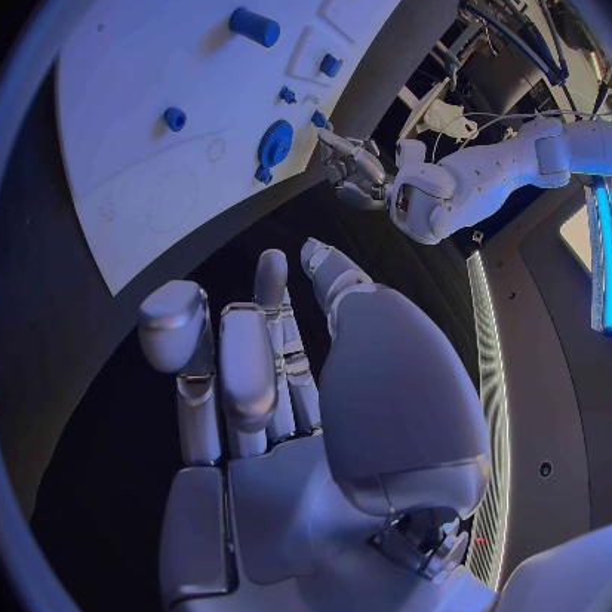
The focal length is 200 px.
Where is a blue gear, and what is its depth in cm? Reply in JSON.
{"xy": [276, 141], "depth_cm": 22.1}
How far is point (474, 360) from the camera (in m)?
1.394
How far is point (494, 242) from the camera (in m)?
2.091
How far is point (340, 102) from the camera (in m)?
0.296
